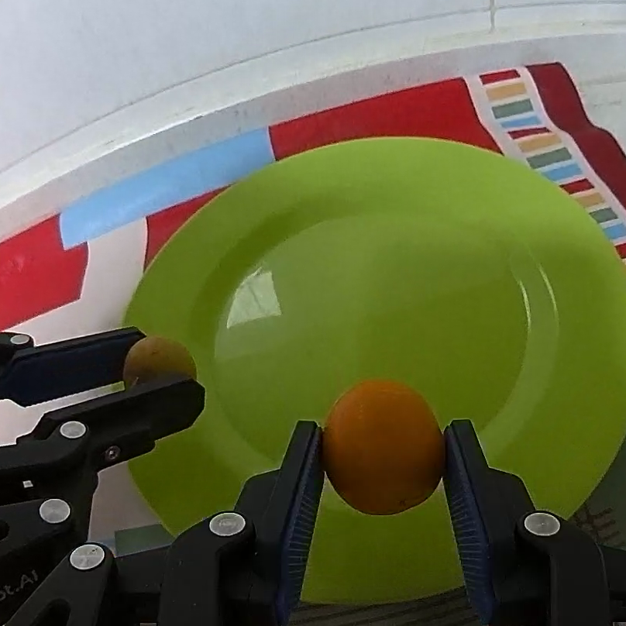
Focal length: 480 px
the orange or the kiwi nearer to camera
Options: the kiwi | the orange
the orange
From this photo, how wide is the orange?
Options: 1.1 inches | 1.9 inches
1.1 inches
